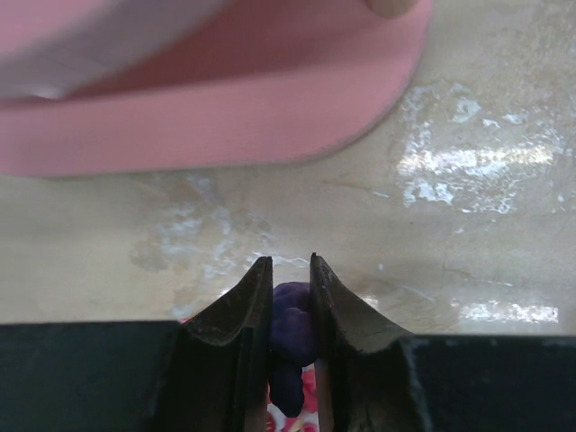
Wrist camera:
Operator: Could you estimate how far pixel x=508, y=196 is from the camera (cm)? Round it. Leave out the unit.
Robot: 21
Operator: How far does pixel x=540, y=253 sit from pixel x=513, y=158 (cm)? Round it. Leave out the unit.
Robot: 6
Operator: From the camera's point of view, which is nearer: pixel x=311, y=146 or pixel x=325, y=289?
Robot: pixel x=325, y=289
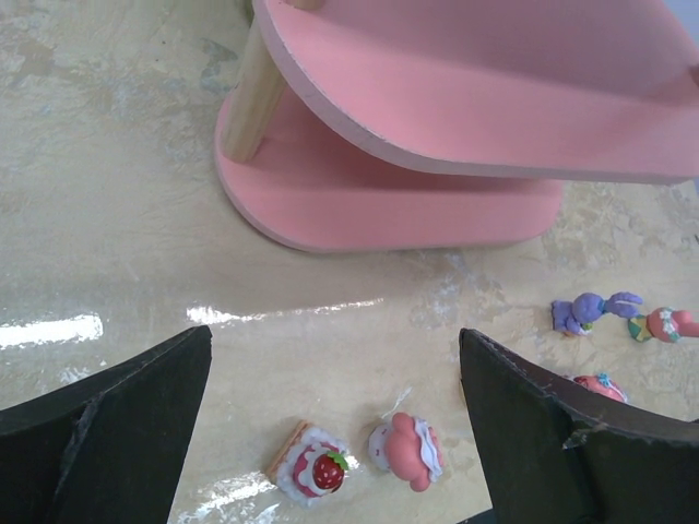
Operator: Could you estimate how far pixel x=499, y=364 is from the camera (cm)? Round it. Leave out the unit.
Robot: 11
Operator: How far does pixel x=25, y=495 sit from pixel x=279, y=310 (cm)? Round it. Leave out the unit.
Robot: 29
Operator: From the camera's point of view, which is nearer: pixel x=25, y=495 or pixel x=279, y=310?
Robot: pixel x=25, y=495
